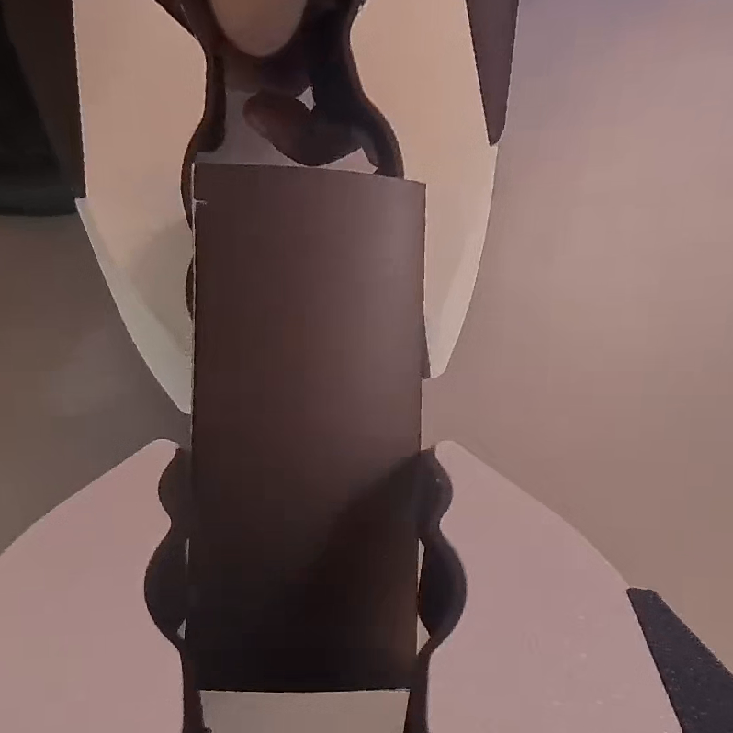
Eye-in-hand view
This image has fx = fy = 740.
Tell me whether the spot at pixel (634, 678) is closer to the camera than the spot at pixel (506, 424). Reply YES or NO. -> YES
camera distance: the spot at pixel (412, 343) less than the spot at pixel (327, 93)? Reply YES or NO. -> YES
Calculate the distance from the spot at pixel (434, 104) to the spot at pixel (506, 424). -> ~0.133m
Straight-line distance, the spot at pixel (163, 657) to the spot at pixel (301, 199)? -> ~0.097m
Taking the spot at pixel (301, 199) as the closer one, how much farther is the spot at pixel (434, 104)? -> ~0.026m
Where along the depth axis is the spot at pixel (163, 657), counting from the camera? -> ~0.076m
